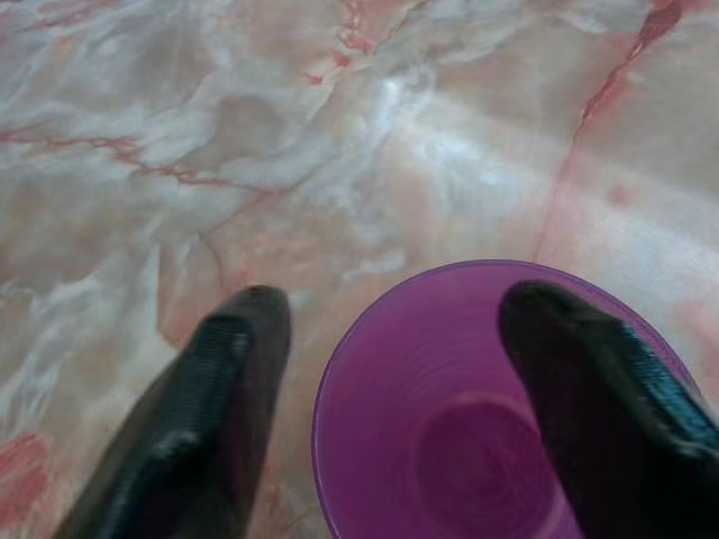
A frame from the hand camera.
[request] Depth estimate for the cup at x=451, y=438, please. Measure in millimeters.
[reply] Measured from the camera, the cup at x=451, y=438 is 161 millimetres away.
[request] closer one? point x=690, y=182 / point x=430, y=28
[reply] Checking point x=690, y=182 against point x=430, y=28, the one with less depth is point x=690, y=182.
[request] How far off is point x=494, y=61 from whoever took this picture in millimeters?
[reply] Point x=494, y=61 appears at a camera distance of 258 millimetres.
